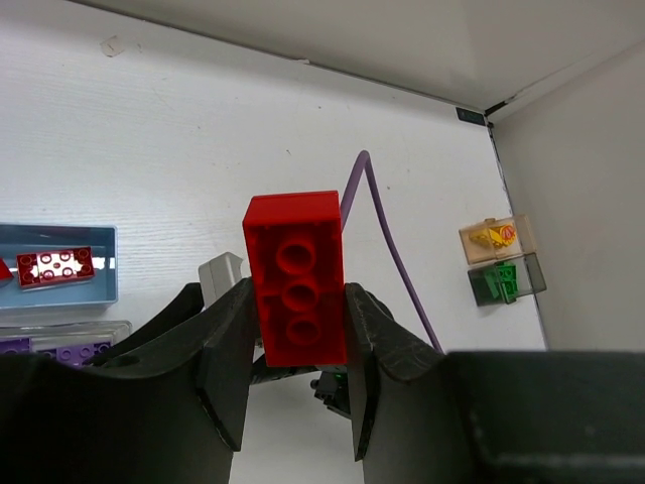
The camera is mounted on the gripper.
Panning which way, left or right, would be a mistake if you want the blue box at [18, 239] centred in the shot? Right
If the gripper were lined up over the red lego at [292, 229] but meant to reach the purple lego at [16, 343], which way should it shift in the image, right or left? Left
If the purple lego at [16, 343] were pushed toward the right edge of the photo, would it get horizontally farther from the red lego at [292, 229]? No
